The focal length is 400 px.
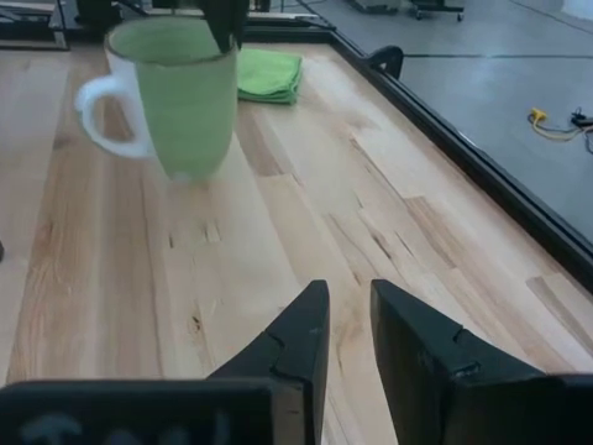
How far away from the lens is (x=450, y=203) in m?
0.384

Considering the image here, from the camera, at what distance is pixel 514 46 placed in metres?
3.798

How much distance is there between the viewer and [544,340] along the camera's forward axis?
0.273 m

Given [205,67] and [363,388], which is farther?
[205,67]

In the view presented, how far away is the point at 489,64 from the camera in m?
3.417

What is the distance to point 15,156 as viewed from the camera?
1.213 feet

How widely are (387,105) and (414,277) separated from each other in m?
0.309

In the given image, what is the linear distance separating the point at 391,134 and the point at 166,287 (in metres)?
0.324

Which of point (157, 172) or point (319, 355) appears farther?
point (157, 172)

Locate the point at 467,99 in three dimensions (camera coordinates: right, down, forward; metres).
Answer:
(1.223, -0.878, 2.819)

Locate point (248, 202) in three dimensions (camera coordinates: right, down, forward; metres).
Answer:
(-0.041, -0.018, 0.354)

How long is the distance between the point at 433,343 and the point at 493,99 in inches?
128.44

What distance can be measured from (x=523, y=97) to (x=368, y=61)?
9.600 feet

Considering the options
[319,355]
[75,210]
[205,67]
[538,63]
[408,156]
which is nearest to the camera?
[319,355]

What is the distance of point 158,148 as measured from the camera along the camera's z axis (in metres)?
0.287

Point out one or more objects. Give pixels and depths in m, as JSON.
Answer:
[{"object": "green mug", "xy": [174, 92], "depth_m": 0.261}]

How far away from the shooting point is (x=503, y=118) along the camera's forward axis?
8.698 feet

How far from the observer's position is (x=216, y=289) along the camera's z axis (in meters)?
0.279
